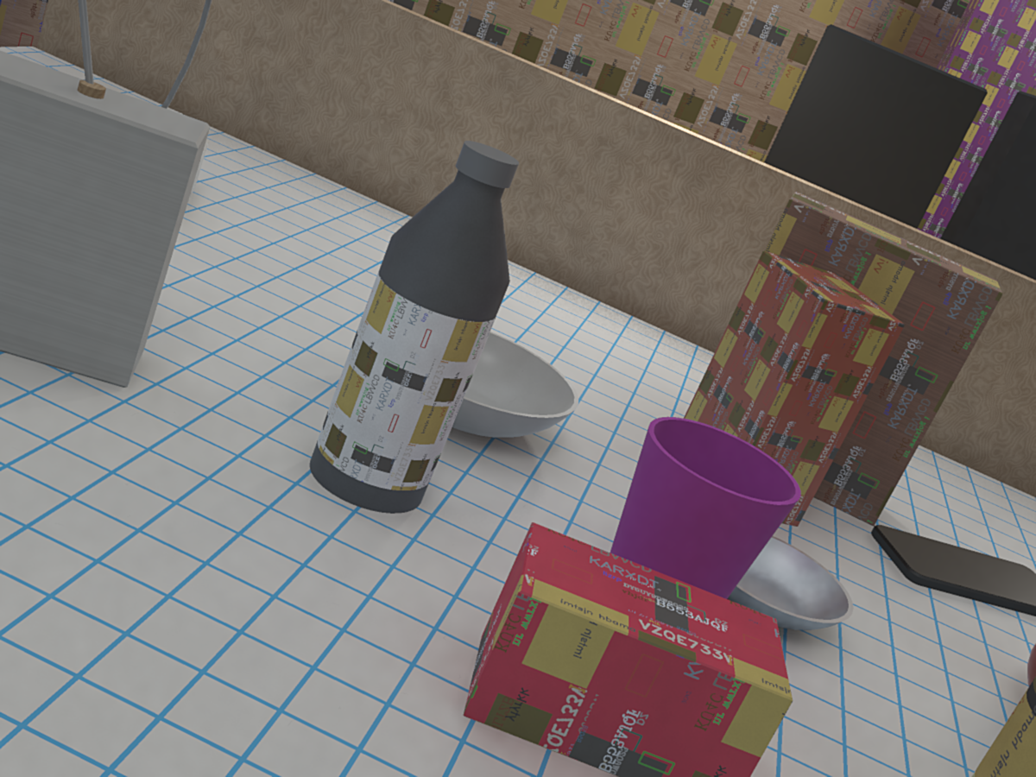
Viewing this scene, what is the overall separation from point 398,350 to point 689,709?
0.770ft

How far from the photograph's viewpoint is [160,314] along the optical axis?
800 millimetres

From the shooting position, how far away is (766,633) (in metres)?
0.56

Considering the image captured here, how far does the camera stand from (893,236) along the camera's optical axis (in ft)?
3.07

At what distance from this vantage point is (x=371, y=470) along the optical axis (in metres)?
0.66

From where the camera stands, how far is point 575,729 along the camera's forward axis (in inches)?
21.03

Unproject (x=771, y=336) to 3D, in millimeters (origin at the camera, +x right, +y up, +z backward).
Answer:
(173, 36, -848)

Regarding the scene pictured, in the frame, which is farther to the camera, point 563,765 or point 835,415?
point 835,415

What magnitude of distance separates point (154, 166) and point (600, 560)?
0.31 meters

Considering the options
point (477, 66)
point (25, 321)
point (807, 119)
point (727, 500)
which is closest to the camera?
point (727, 500)

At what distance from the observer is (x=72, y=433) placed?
0.63 m

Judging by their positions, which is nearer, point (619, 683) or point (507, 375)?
point (619, 683)

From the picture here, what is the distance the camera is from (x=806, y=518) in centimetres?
90.9

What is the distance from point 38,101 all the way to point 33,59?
69.8cm

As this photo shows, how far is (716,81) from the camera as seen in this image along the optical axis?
339.3cm

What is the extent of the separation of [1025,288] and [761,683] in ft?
2.55

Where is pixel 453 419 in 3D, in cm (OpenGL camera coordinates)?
(-3.5, -1.7, -67.7)
